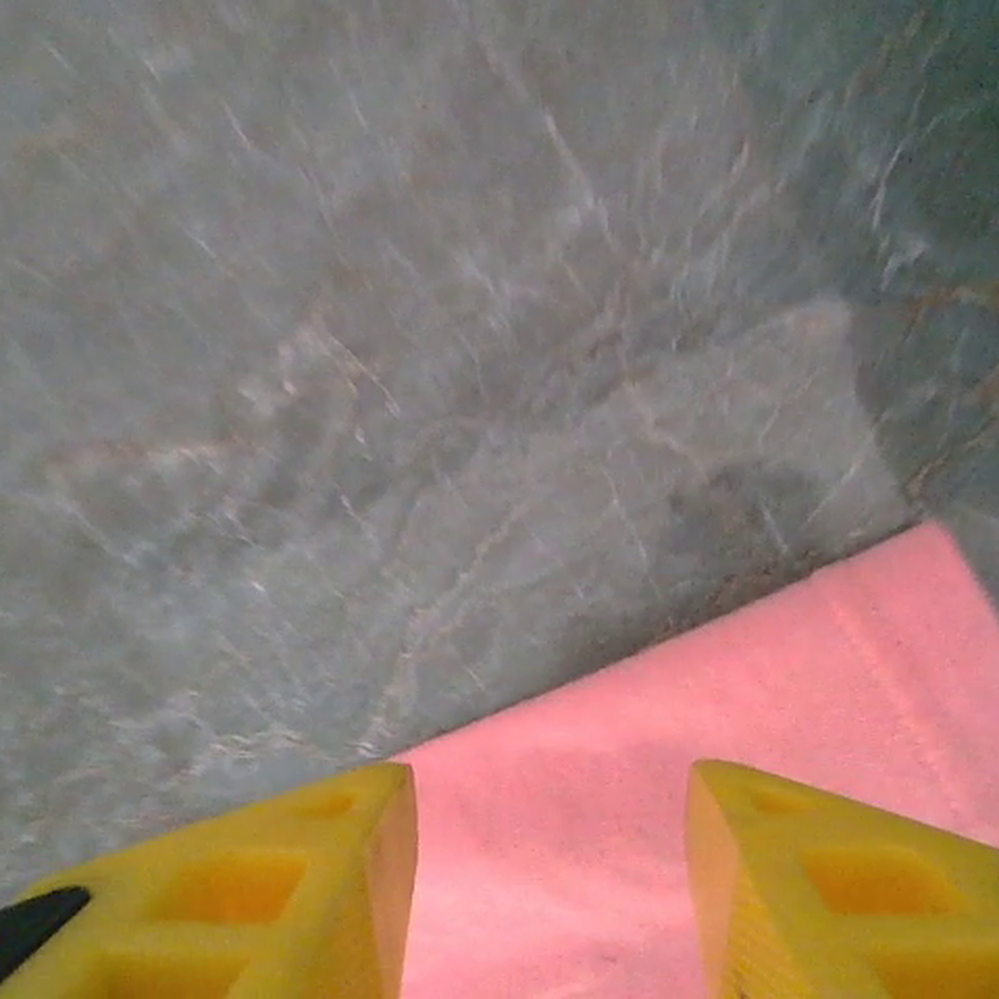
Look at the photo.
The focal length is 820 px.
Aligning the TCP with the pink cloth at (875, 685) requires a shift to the right.
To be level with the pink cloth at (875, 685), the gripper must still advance 5 cm.
